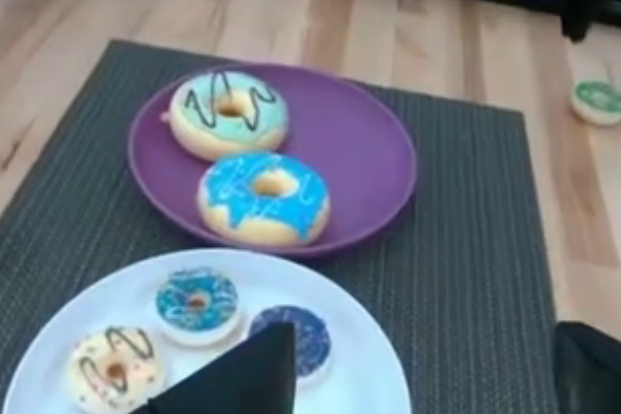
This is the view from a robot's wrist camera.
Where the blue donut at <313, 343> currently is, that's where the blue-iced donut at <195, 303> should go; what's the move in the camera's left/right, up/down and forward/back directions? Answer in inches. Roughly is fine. right by 3 in, down by 1 in and back by 0 in
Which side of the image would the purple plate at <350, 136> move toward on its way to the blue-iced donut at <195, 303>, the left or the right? left
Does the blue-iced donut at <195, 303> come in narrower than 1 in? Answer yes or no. no
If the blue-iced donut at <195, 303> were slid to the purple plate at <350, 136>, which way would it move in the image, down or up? up
